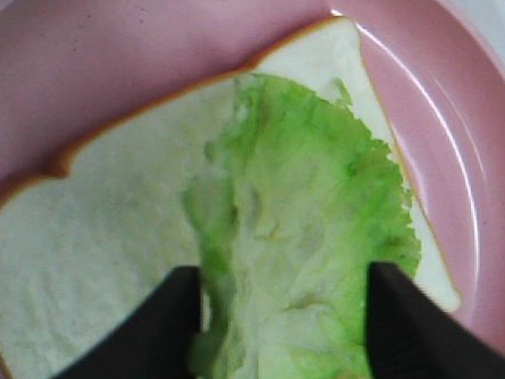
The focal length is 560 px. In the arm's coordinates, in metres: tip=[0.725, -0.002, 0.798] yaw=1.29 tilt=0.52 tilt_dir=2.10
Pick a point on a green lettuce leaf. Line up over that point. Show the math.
Green lettuce leaf: at (295, 251)
Going straight down, the gripper lands at: (227, 269)
Offset right in the picture ≈ 0.022 m
Offset up in the picture ≈ 0.004 m
Picture right, in the arm's axes = (cos(yaw), sin(yaw)) = (cos(1.29), sin(1.29)) = (0.277, 0.961)
Picture up, in the arm's axes = (-sin(yaw), cos(yaw)) = (-0.961, 0.277)
Move = offset right * picture right + offset up * picture up = 0.022 * (0.277, 0.961) + 0.004 * (-0.961, 0.277) = (0.002, 0.022) m
Goal = tip + move = (0.725, -0.002) + (0.002, 0.022) = (0.727, 0.020) m
Length of the move = sqrt(0.002^2 + 0.022^2) = 0.022 m
Already lined up (within 0.02 m)? 0.022 >= 0.02, so no
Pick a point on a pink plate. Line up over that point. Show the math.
Pink plate: at (149, 23)
Going straight down, the gripper lands at: (227, 269)
Offset right in the picture ≈ -0.019 m
Offset up in the picture ≈ 0.072 m
Picture right, in the arm's axes = (cos(yaw), sin(yaw)) = (cos(1.29), sin(1.29)) = (0.277, 0.961)
Picture up, in the arm's axes = (-sin(yaw), cos(yaw)) = (-0.961, 0.277)
Move = offset right * picture right + offset up * picture up = -0.019 * (0.277, 0.961) + 0.072 * (-0.961, 0.277) = (-0.074, 0.002) m
Goal = tip + move = (0.725, -0.002) + (-0.074, 0.002) = (0.651, 0.000) m
Length of the move = sqrt((-0.074)^2 + 0.002^2) = 0.074 m
Already lined up (within 0.02 m)? 0.074 >= 0.02, so no
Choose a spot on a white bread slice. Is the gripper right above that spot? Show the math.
White bread slice: at (92, 238)
Going straight down, the gripper lands at: (227, 269)
Offset right in the picture ≈ -0.036 m
Offset up in the picture ≈ 0.009 m
Picture right, in the arm's axes = (cos(yaw), sin(yaw)) = (cos(1.29), sin(1.29)) = (0.277, 0.961)
Picture up, in the arm's axes = (-sin(yaw), cos(yaw)) = (-0.961, 0.277)
Move = offset right * picture right + offset up * picture up = -0.036 * (0.277, 0.961) + 0.009 * (-0.961, 0.277) = (-0.019, -0.032) m
Goal = tip + move = (0.725, -0.002) + (-0.019, -0.032) = (0.706, -0.034) m
Length of the move = sqrt((-0.019)^2 + (-0.032)^2) = 0.037 m
Lined up (within 0.02 m)? 0.037 >= 0.02, so no
